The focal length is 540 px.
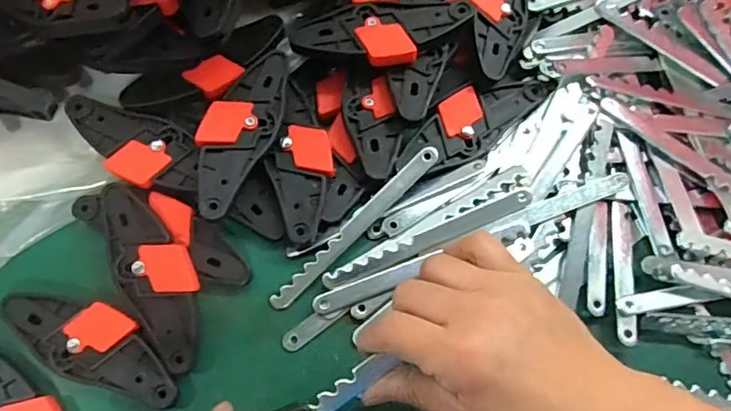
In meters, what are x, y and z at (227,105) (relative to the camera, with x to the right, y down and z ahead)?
(-0.092, -0.067, 0.354)

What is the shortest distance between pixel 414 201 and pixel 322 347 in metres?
0.115

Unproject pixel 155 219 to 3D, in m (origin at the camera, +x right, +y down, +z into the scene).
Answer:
(-0.136, 0.009, 0.340)

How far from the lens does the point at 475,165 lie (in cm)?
37.7

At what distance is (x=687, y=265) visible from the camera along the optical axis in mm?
360

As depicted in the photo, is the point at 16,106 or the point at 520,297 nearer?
the point at 520,297

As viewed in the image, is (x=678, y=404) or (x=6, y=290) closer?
(x=678, y=404)

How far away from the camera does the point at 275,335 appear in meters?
0.347

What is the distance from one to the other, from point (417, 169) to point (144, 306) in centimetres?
19.9

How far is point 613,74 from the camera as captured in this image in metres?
0.397

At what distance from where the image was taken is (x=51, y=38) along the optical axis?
339mm

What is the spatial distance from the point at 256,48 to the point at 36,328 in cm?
23.6

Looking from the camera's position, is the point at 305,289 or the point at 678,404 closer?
the point at 678,404

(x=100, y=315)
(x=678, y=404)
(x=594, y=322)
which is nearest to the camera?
(x=678, y=404)

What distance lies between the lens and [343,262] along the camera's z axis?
35.8 centimetres

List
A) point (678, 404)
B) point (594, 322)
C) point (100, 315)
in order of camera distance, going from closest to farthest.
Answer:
point (678, 404)
point (100, 315)
point (594, 322)

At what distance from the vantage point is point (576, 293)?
1.194 feet

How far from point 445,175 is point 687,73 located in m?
0.192

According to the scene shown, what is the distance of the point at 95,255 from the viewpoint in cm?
35.1

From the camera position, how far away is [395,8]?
1.257 feet

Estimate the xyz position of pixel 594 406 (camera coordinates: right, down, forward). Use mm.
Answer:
(97, 85, 235)

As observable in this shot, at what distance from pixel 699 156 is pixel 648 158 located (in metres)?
0.032

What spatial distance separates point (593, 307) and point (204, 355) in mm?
254
